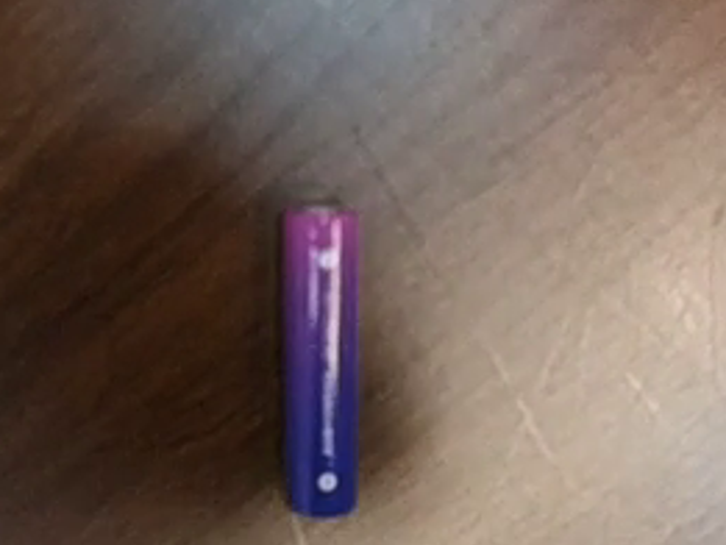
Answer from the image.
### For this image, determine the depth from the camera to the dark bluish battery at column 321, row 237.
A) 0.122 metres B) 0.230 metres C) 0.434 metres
A) 0.122 metres

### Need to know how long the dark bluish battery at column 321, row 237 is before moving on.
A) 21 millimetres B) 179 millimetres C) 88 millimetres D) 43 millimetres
D) 43 millimetres

